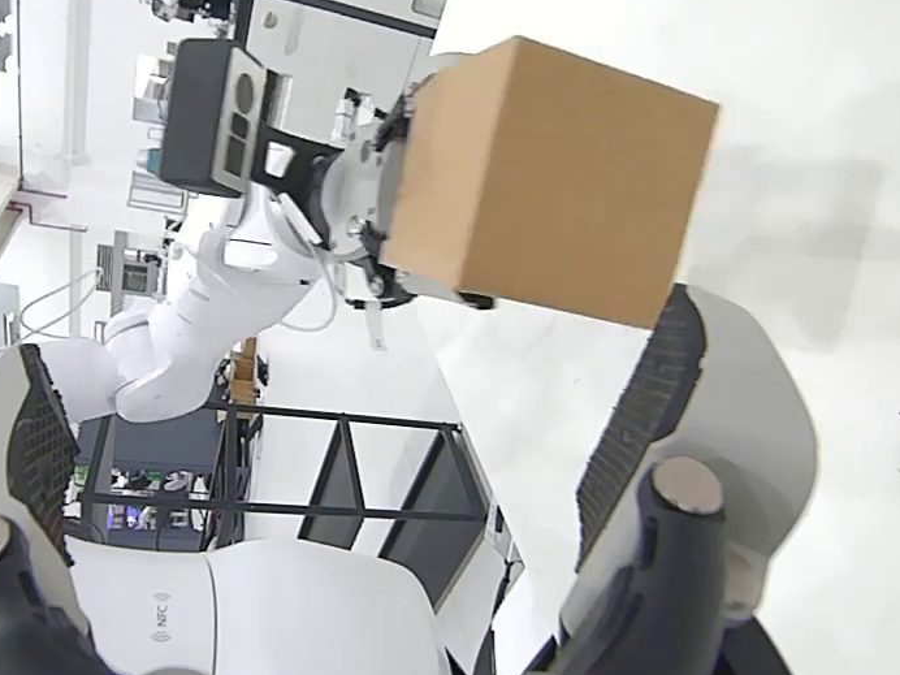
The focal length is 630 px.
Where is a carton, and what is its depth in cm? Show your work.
Location: (552, 182)
Edge pixels: (514, 301), (580, 57)
Apparent span = √((580 − 514)² + (301 − 57)²) = 253 px
Real span ≈ 8.2 cm
Distance from the camera = focal length × real span / apparent span = 630 × 8.2 / 253 = 20.4 cm
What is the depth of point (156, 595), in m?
0.46
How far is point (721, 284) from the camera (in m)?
0.32
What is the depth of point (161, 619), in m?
0.45
